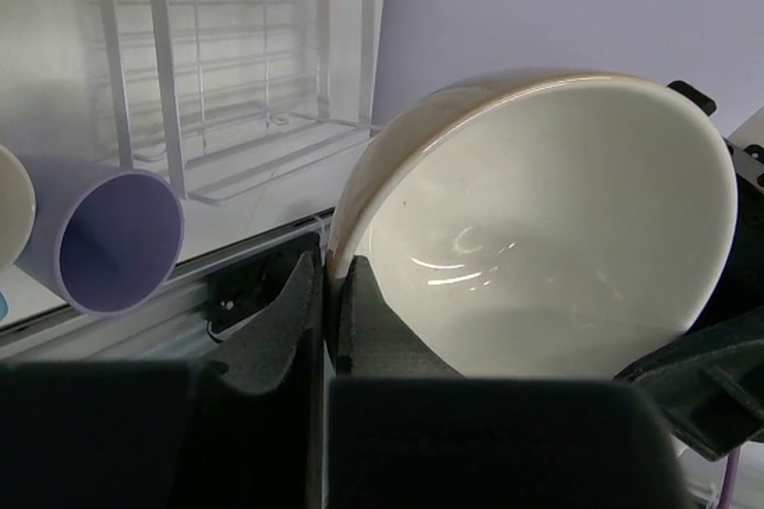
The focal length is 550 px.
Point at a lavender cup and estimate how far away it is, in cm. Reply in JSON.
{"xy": [108, 233], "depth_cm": 36.0}
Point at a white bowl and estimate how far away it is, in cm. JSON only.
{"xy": [541, 216], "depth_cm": 18.9}
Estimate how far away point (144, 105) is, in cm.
45.8
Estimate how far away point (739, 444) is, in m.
0.190
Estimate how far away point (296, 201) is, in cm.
69.2
